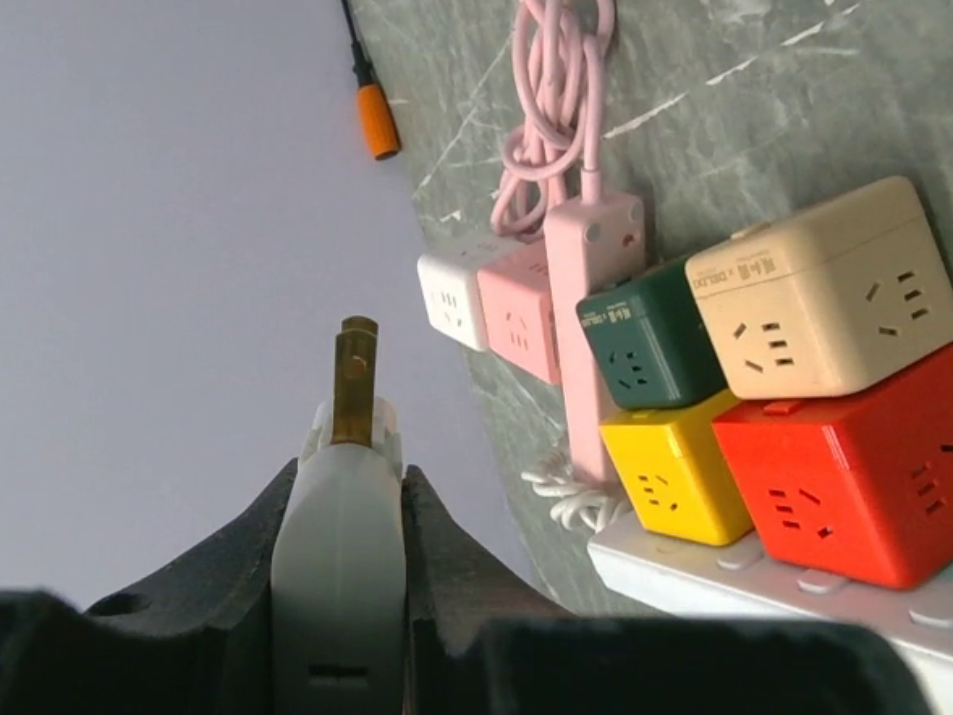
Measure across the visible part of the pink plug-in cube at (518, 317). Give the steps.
Actual size ~ 7.0 cm
Edges: (510, 254), (526, 371)
Size in the image = sqrt((526 - 510)**2 + (371 - 254)**2) = 118 px
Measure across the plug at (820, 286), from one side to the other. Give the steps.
Actual size ~ 5.9 cm
Edges: (795, 214), (858, 391)
Size in the image = sqrt((858 - 795)**2 + (391 - 214)**2) = 188 px
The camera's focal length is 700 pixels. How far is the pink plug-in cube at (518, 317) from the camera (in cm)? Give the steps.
Depth = focal length * actual size / size in the image = 700 * 7.0 / 118 = 41.5 cm
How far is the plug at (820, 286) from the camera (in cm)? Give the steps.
Depth = focal length * actual size / size in the image = 700 * 5.9 / 188 = 22.0 cm
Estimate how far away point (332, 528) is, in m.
0.092
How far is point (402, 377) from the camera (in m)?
0.675
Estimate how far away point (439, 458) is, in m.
0.691
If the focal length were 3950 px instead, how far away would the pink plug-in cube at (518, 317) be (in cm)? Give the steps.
Depth = focal length * actual size / size in the image = 3950 * 7.0 / 118 = 234.3 cm
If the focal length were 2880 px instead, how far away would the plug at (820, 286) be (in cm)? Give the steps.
Depth = focal length * actual size / size in the image = 2880 * 5.9 / 188 = 90.4 cm
